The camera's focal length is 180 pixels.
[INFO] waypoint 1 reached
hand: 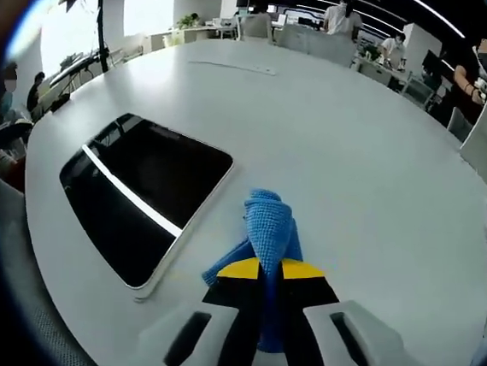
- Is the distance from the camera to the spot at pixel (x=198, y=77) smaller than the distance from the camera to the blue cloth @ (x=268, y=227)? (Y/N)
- N
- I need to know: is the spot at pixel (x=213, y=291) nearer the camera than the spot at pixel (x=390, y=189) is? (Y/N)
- Y
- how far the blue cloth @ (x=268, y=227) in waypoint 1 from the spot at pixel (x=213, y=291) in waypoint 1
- ~49 mm
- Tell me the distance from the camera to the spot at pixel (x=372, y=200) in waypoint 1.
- ~165 mm
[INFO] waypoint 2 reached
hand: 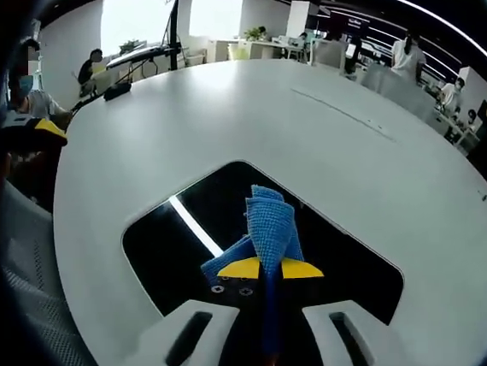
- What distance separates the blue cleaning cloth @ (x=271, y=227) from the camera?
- ~108 mm
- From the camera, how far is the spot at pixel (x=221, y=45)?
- ~3604 mm
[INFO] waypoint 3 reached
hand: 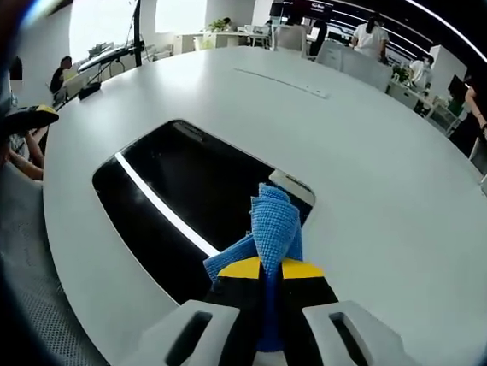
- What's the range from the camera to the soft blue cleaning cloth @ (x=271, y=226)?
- ~103 mm
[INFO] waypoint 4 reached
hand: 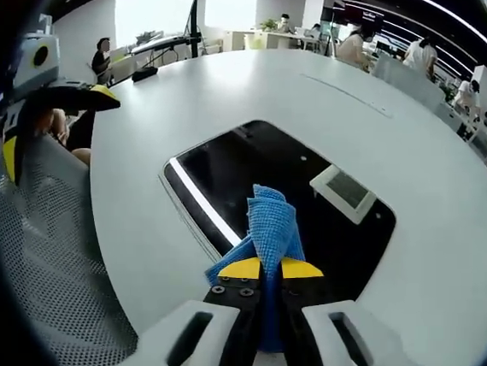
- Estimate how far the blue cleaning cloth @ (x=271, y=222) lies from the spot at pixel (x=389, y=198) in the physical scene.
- ~169 mm
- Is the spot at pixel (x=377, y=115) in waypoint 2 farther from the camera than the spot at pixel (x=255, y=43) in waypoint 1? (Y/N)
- N
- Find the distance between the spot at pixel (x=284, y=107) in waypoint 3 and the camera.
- ~310 mm
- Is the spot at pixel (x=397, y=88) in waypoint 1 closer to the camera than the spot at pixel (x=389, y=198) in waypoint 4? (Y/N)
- N
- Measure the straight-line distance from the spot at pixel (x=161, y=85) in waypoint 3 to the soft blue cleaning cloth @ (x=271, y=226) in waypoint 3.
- ~441 mm
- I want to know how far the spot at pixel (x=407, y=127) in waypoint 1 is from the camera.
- ~320 mm
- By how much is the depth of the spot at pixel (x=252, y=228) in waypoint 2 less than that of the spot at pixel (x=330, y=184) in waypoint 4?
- 62 mm
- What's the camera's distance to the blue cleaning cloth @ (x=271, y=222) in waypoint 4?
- ~108 mm
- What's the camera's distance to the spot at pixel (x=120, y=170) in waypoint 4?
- ~198 mm
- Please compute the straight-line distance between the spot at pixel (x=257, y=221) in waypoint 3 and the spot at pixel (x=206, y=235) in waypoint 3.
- ~53 mm
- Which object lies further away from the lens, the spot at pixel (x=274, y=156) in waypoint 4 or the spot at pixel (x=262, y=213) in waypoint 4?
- The spot at pixel (x=274, y=156) in waypoint 4
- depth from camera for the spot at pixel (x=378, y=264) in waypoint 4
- ~114 mm
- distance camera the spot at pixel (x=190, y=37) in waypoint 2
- ~3435 mm
